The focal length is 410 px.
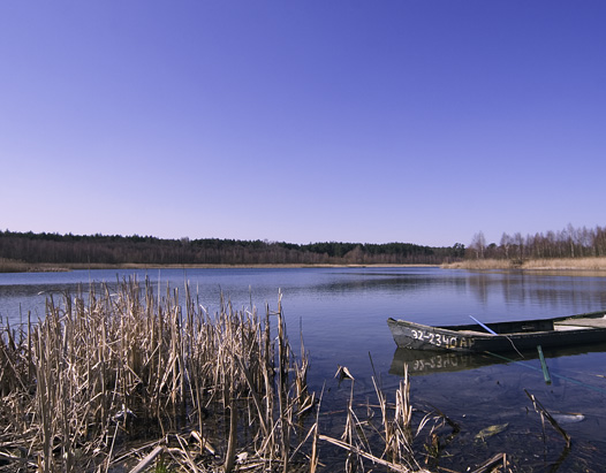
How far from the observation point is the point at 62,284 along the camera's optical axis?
3298 cm

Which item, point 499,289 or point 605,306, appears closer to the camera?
point 605,306

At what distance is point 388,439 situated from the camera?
4.13m

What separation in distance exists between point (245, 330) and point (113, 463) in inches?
136

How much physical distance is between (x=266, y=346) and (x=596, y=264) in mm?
59860

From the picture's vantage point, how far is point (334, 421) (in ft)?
20.7

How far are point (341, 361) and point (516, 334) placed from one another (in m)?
5.28

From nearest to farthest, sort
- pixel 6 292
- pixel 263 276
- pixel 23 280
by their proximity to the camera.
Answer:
pixel 6 292, pixel 23 280, pixel 263 276

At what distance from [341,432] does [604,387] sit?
6494mm

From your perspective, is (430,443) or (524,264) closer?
(430,443)

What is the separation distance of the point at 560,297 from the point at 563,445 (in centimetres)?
2565

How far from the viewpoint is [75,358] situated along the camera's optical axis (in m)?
4.71

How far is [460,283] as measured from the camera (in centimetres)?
4381

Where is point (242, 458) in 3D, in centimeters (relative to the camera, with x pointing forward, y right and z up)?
(400, -62, -226)

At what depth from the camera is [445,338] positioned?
1175 centimetres

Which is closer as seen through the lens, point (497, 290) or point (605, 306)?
point (605, 306)

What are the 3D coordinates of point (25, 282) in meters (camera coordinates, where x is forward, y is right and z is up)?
(37.79, -26.96, -4.51)

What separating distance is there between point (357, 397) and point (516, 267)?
73.8 metres

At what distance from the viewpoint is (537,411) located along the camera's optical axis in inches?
279

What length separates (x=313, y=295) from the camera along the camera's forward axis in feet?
97.7

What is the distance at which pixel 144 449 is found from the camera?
457 centimetres

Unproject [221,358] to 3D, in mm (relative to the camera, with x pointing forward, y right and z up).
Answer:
(6313, -1300, -1950)

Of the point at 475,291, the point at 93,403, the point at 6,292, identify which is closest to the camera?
the point at 93,403
